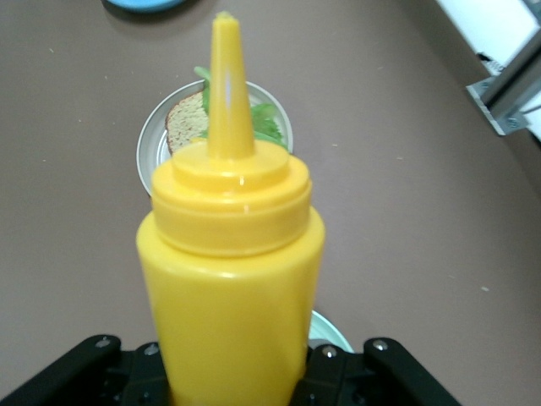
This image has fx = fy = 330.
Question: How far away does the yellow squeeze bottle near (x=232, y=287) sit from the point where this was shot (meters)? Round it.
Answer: 0.08

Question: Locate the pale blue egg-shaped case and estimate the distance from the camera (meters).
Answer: no pale blue egg-shaped case in this image

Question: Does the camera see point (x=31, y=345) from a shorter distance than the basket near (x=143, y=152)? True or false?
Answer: basket not visible

